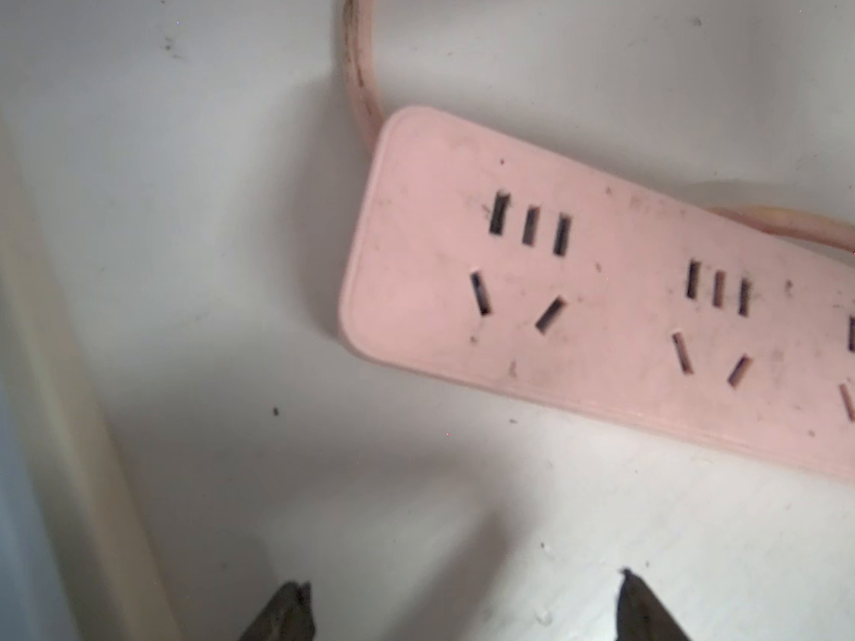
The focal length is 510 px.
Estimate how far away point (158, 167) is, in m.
0.109
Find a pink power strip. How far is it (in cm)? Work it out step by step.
Location: (540, 282)
Edges: (753, 455), (807, 251)
Size in pixels = sqrt((807 - 753)^2 + (455 - 251)^2) = 211 px
True size: about 4.3 cm
Distance from the camera = focal length * true size / size in pixels = 510 * 4.3 / 211 = 10.4 cm
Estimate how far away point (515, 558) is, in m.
0.116
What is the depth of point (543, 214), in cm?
9.6
